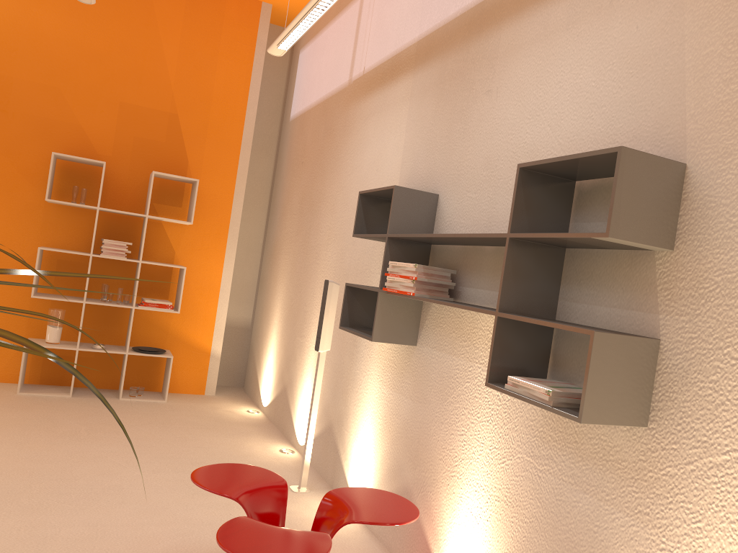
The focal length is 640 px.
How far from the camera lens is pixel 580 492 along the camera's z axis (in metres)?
2.10

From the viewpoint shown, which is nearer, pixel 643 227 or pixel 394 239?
pixel 643 227

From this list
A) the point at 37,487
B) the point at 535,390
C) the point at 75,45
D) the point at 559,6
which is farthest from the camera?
the point at 75,45

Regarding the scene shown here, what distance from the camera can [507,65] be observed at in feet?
9.36

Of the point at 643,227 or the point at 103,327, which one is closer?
the point at 643,227

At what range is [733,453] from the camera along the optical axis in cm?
164

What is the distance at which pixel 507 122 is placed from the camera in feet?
9.17

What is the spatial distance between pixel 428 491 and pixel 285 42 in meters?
2.94

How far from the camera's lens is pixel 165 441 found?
4.55 m

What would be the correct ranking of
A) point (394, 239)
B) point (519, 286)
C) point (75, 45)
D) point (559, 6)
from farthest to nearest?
1. point (75, 45)
2. point (394, 239)
3. point (559, 6)
4. point (519, 286)

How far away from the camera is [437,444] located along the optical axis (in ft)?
9.75

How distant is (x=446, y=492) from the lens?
2843 millimetres

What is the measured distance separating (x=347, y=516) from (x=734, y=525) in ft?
4.55

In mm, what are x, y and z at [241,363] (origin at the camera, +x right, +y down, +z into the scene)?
(-1356, 933, 6812)

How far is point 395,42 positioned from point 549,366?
8.53 ft

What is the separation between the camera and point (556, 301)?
232 centimetres

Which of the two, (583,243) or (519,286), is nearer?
(583,243)

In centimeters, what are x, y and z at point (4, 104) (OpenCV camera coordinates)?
(-308, -146, 540)

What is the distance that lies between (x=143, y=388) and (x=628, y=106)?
4.90 metres

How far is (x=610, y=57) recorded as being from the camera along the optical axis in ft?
7.39

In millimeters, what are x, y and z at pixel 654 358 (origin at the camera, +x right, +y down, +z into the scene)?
(840, 241, 1883)

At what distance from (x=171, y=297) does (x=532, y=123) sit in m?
4.31

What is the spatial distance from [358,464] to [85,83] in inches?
164
